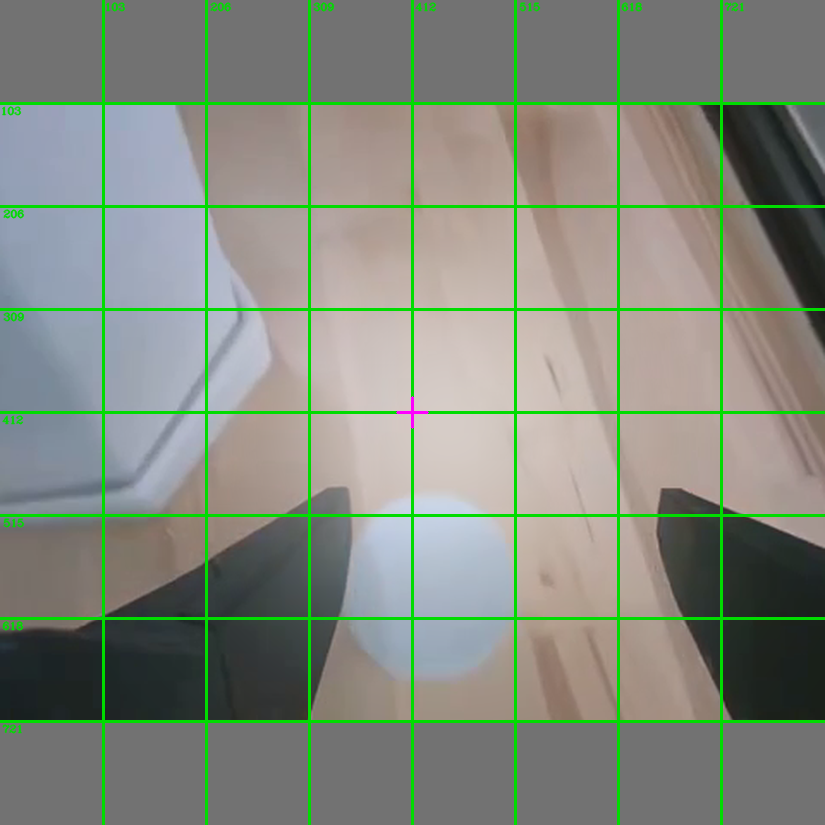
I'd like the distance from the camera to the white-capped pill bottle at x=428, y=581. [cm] Around 10.6 cm.
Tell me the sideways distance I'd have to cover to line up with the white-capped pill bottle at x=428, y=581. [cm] Left: 1.7 cm.
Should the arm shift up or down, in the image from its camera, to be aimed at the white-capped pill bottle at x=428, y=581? Down.
